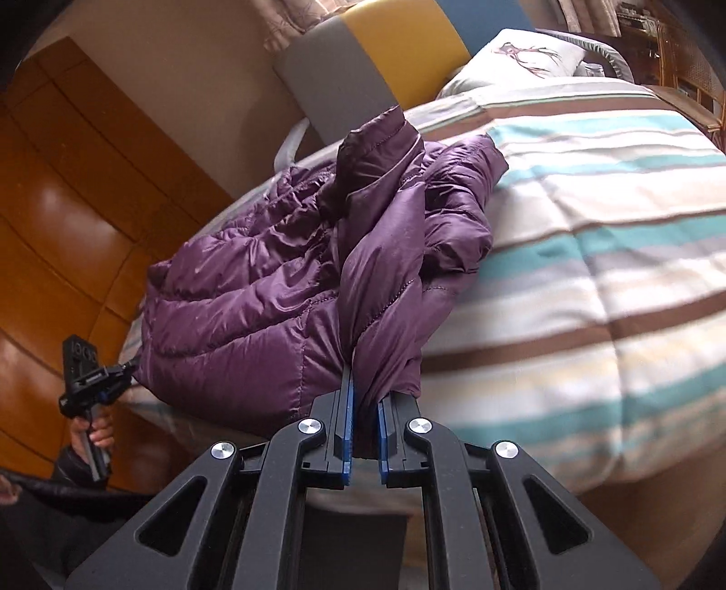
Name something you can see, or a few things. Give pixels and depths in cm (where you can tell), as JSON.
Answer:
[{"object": "purple quilted puffer jacket", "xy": [254, 291]}, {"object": "white cushion", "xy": [513, 59]}, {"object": "wooden wardrobe", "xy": [68, 204]}, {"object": "bed", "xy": [590, 236], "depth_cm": 15.8}]

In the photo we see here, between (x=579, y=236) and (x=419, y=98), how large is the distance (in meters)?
1.08

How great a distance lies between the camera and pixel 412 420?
0.274ft

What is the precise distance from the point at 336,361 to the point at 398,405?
0.150 feet

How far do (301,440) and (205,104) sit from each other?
185.7 cm

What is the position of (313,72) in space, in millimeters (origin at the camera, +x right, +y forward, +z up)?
(-204, 859, 955)

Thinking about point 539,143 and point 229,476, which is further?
point 539,143

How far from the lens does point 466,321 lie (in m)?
0.19

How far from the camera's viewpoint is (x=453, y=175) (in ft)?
0.55

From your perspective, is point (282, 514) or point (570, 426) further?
point (570, 426)

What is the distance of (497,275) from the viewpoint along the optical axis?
191 millimetres

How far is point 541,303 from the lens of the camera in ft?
0.53

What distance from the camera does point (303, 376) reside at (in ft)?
0.47

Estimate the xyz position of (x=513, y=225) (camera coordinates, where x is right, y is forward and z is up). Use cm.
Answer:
(12.6, 20.3, 6.4)

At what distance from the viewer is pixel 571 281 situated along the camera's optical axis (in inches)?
6.08

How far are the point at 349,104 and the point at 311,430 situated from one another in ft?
4.03

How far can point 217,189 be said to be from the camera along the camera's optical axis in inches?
64.56

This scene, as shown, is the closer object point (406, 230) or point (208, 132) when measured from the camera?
point (406, 230)
